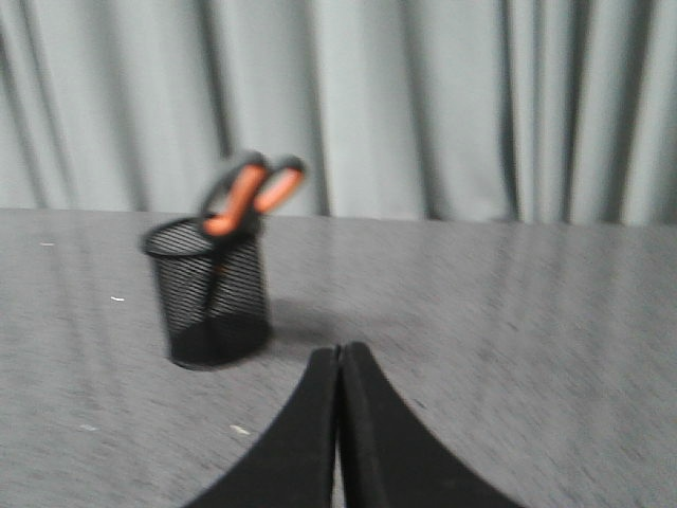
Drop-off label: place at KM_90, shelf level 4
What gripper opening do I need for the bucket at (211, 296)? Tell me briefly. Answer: About 7.3 centimetres across.
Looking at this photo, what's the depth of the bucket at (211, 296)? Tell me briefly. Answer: Looks like 36.4 centimetres.
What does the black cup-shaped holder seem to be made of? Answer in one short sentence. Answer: It seems to be made of metal mesh.
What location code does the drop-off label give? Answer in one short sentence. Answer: The location code is KM_90.
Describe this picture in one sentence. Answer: A pair of scissors with black and orange handles stands in a black mesh cup on a gray surface, with pale curtains behind and dark gripper fingers at the bottom edge.
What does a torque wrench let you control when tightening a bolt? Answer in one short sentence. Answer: It lets you control how much twisting force is applied to the bolt.
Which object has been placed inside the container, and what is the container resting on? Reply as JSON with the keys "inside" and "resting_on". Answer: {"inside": "scissors", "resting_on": "gray surface"}
